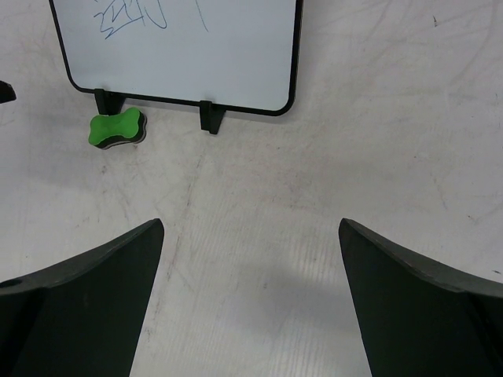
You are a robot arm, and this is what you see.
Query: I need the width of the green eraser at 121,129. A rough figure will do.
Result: 3 centimetres
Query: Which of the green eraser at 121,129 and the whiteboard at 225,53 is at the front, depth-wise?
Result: the whiteboard
